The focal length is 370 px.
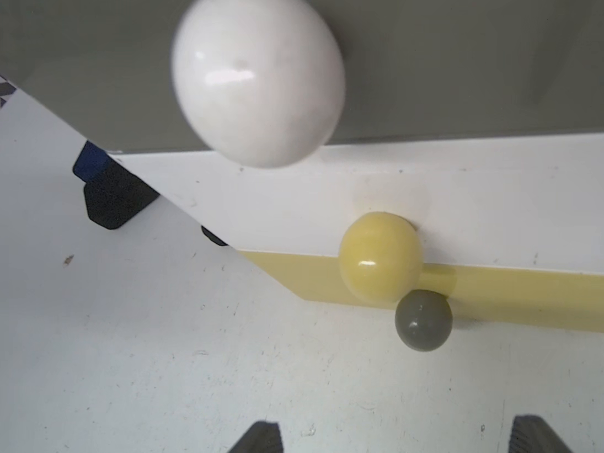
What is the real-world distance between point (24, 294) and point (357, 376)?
0.323m

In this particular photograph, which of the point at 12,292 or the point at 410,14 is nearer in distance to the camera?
the point at 410,14

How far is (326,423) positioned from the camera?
0.688 ft

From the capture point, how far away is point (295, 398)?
8.82 inches

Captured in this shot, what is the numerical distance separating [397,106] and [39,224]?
443 millimetres

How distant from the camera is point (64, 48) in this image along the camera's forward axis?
10.3cm

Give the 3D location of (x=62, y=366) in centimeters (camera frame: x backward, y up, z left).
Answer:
(-32.2, -9.9, 17.5)

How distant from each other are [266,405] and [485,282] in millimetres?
151

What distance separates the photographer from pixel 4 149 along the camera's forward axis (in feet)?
1.803

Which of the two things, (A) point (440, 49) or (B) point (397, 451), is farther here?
(B) point (397, 451)

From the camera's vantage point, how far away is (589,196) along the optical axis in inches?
3.35

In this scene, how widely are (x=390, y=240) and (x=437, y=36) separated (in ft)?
0.205

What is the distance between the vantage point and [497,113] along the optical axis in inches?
2.91

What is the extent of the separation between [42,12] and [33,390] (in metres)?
0.310

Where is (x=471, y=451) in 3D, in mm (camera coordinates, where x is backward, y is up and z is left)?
(-171, -103, -84)

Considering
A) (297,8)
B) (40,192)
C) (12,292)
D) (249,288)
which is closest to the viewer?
(297,8)

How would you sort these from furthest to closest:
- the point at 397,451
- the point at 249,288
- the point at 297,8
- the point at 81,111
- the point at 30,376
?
1. the point at 30,376
2. the point at 249,288
3. the point at 397,451
4. the point at 81,111
5. the point at 297,8

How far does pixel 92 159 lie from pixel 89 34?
35.3 cm

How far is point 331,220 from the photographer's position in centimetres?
14.1

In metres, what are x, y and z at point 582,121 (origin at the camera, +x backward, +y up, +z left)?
(-0.068, 0.021, -0.060)

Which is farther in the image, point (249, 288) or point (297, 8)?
point (249, 288)

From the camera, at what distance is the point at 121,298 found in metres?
0.328

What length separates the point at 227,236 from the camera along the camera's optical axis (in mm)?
184
